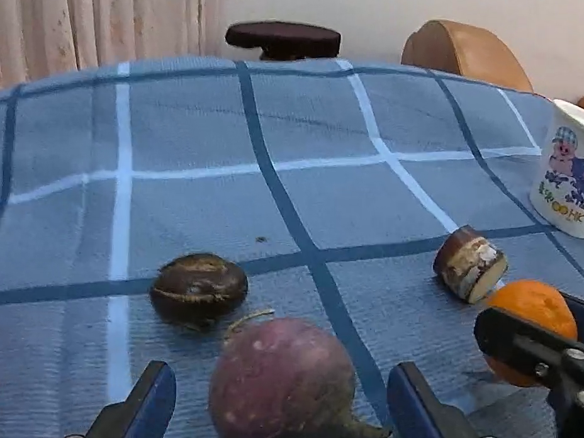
Suppose a hand passes sideways just in front of the lens, blocking the orange @ (531, 303) later than the dark brown fruit @ (199, 287). From which side, left or right, did it enter?
left
If this photo were printed across a two-page spread, which page would the orange @ (531, 303) be on, left or right?
right
If y increases upward from the bottom of the image, is the y of the round purple fruit @ (282, 394) minus the y of the orange @ (531, 303) positive or negative?
negative
With y pointing up, when moving the mouse from the round purple fruit @ (282, 394) to the orange @ (531, 303), is the vertical offset positive or negative?
positive
To tow the dark brown fruit @ (199, 287) further from the centre of the photo, which side of it should the rope be tied to, right or left?
left
